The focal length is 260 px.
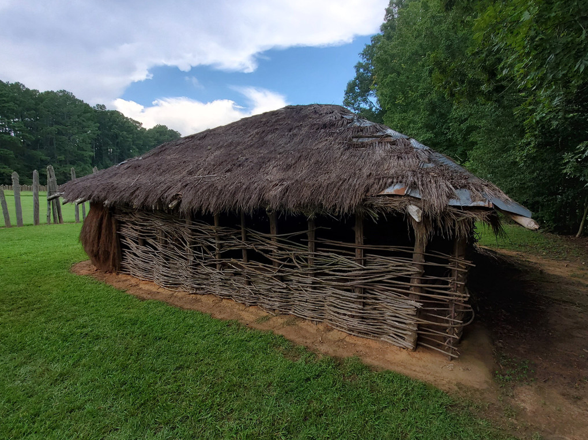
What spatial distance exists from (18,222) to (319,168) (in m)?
16.3

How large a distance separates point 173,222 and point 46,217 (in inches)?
562

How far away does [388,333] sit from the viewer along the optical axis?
12.5 ft

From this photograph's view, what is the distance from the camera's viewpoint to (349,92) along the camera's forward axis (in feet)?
98.3

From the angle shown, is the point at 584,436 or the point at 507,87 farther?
the point at 507,87

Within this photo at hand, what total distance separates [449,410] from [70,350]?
4.80m

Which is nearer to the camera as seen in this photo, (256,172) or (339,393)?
(339,393)

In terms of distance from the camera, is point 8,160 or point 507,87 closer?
point 507,87

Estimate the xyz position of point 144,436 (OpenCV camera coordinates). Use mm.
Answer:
(-1381, 1999, 2355)

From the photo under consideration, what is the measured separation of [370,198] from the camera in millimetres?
3439

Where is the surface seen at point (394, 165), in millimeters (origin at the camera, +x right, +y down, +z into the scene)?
(1392, -753, 3708)

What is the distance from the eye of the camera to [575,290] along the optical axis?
5564 millimetres

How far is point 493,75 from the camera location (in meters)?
6.53

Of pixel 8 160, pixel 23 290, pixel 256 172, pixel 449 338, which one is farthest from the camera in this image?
pixel 8 160

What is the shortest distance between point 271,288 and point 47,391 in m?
3.08

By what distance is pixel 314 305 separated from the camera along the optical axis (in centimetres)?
436

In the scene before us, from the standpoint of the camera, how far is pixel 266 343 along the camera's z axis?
12.4ft

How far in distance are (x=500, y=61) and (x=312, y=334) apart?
754cm

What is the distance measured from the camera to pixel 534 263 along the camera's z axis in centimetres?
747

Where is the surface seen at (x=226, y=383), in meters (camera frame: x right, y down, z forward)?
(-0.78, 1.90, 2.99)

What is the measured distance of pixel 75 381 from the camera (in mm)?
3008

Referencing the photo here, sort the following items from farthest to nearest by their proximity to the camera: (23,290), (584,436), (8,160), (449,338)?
(8,160) → (23,290) → (449,338) → (584,436)

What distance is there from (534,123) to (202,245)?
880cm
